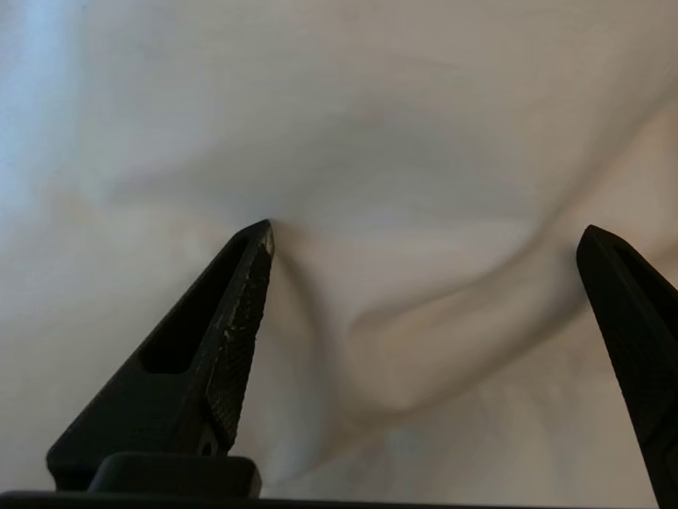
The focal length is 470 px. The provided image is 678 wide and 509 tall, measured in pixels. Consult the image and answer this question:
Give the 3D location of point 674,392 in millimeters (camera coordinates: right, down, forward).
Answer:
(60, 25, 77)

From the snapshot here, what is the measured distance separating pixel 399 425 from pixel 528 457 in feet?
0.150

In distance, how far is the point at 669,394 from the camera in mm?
79

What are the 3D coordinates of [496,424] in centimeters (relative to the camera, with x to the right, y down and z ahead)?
(5.2, 5.6, 15.1)

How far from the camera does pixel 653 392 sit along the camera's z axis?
3.31 inches

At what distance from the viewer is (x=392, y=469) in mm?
143

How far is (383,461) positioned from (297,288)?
0.061 metres

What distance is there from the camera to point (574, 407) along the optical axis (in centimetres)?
15.0

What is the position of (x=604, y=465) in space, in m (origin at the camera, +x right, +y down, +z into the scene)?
(0.087, 0.070, 0.145)

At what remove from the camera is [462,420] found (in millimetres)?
148

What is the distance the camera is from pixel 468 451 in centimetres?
14.7

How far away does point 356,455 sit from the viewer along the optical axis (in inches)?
5.62

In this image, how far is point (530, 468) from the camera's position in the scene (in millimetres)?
147

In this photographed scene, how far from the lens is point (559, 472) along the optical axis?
146 mm
